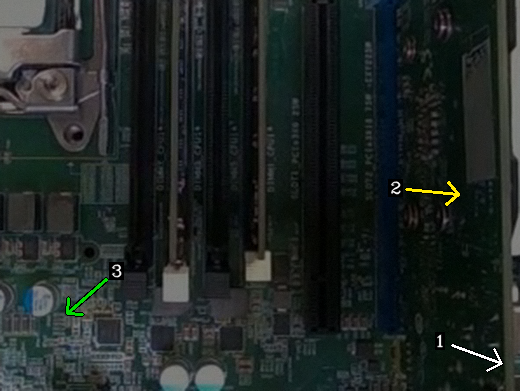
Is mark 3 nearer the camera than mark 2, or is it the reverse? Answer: Mark 2
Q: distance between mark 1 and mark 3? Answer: 115 mm
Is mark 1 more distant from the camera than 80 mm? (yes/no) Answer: Yes
